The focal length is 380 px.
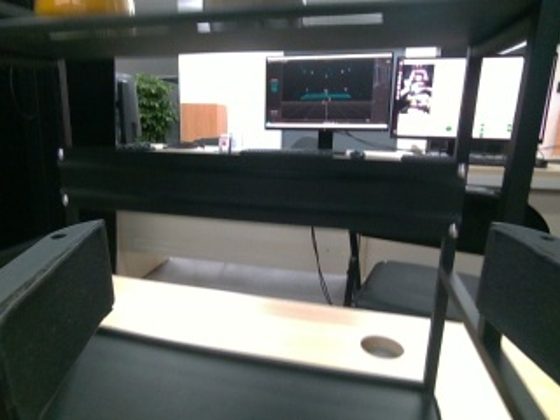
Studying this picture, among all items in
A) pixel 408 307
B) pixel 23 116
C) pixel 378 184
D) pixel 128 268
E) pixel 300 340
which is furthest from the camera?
pixel 128 268

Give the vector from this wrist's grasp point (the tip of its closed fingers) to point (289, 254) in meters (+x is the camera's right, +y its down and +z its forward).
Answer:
(0.038, 0.191, 1.581)

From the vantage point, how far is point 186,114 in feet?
12.375

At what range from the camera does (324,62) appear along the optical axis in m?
1.844

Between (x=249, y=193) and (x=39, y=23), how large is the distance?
225mm

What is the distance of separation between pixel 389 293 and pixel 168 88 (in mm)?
3451

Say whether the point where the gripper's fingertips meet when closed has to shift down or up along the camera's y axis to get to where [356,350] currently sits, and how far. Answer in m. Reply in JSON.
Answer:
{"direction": "down", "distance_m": 0.157}

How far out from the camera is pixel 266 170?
344mm

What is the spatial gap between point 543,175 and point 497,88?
46.3 centimetres

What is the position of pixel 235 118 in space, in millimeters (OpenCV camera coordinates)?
(-429, -876, 3616)

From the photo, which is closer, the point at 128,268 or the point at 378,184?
the point at 378,184

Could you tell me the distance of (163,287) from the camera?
592 mm

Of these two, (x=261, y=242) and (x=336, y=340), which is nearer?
(x=336, y=340)

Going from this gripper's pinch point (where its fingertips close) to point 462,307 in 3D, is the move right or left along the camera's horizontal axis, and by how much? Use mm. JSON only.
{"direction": "right", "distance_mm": 120}

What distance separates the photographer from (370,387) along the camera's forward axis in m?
0.369

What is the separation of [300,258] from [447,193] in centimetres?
138.7

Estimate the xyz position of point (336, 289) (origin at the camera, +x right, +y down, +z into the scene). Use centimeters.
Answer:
(24.6, 34.9, 168.7)

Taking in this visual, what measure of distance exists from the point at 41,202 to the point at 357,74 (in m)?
1.508

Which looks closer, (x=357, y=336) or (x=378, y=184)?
(x=378, y=184)

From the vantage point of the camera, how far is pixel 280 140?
3481 millimetres

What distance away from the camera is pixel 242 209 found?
0.354 metres

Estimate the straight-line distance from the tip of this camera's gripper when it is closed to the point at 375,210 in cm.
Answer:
22.9

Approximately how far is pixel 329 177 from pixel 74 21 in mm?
246

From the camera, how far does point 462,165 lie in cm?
31.6

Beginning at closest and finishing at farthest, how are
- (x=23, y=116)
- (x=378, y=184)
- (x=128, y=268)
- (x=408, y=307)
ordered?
(x=378, y=184) → (x=408, y=307) → (x=23, y=116) → (x=128, y=268)

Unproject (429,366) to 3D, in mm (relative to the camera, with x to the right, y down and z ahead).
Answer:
(141, 149, 368)

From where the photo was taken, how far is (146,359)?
396 millimetres
